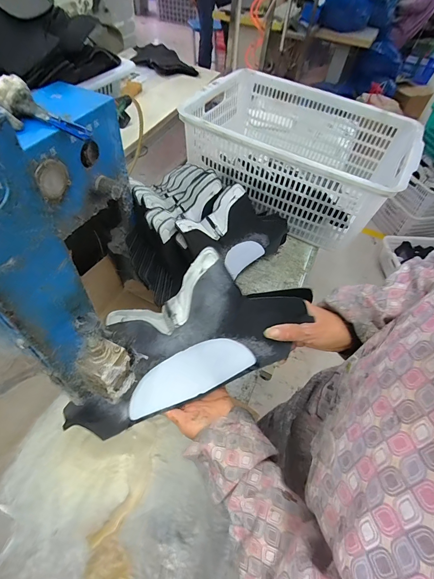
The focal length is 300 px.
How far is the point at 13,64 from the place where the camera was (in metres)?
0.46

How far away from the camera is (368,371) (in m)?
0.28

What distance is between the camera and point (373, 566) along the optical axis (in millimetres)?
191

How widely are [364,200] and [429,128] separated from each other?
1.65 metres

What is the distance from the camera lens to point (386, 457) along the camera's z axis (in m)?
0.21

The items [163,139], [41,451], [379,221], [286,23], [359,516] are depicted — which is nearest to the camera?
[359,516]

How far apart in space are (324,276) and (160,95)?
134.5 centimetres

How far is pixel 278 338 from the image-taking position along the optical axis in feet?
1.30

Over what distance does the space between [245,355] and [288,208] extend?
504 millimetres

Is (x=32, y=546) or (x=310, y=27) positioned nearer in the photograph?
(x=32, y=546)

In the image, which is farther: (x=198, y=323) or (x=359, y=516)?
(x=198, y=323)

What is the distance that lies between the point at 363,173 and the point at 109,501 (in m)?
1.09

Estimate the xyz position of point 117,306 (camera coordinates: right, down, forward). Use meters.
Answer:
(-0.254, 0.043, 0.774)

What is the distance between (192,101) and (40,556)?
1010mm

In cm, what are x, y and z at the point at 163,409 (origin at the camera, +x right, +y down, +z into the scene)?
(-7.5, 16.8, 42.4)

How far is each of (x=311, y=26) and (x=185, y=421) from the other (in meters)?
2.77

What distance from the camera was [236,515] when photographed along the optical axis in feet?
1.13

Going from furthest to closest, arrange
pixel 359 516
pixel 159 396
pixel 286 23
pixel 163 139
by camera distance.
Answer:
pixel 286 23
pixel 163 139
pixel 159 396
pixel 359 516

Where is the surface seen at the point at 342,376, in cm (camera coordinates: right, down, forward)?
(14.6, 10.2, 35.7)

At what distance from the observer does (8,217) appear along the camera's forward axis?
0.546ft

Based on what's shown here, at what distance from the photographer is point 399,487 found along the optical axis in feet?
0.64

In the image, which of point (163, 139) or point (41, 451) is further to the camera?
point (163, 139)

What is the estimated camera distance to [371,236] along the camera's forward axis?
6.137 ft
